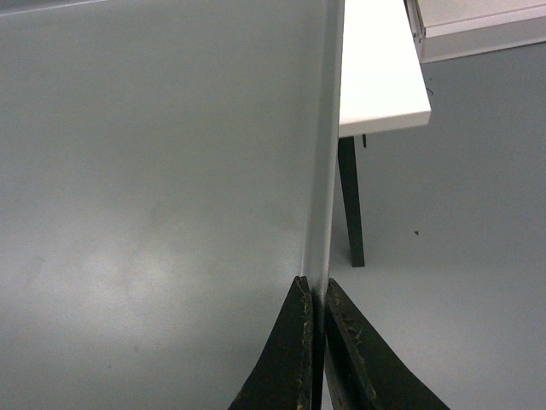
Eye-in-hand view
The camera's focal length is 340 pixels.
deeper of point x=357, y=364 and point x=233, y=240: point x=233, y=240
depth of point x=48, y=204 (meters): 0.139
camera range to point x=44, y=70 (meters): 0.175
estimated depth of point x=253, y=184 (meters): 0.124
measured depth of point x=72, y=139 (meters): 0.150
